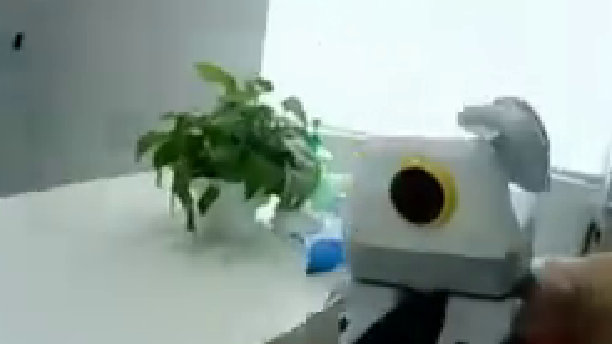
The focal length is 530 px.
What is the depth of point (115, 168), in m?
3.12
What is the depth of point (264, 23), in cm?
255.5
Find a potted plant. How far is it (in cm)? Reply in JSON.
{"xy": [235, 155], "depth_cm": 99.3}
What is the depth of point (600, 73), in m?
1.87
